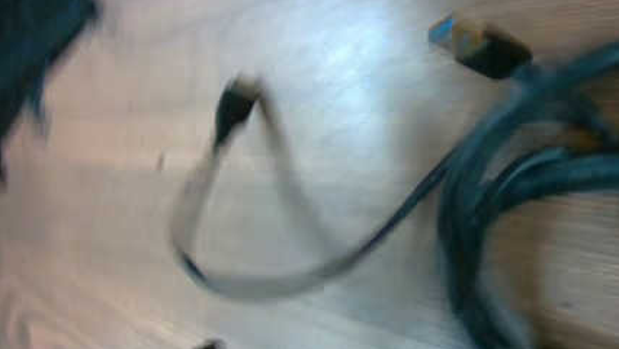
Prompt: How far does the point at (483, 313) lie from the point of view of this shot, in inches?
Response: Its depth is about 8.3 in.

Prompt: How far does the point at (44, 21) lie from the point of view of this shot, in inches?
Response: Its depth is about 5.1 in.

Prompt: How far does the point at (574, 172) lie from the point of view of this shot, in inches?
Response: Its depth is about 6.7 in.

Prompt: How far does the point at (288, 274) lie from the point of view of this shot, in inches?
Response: Its depth is about 12.1 in.

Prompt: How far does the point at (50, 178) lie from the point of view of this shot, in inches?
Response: Its depth is about 22.5 in.

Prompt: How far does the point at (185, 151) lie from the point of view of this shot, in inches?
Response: Its depth is about 15.0 in.

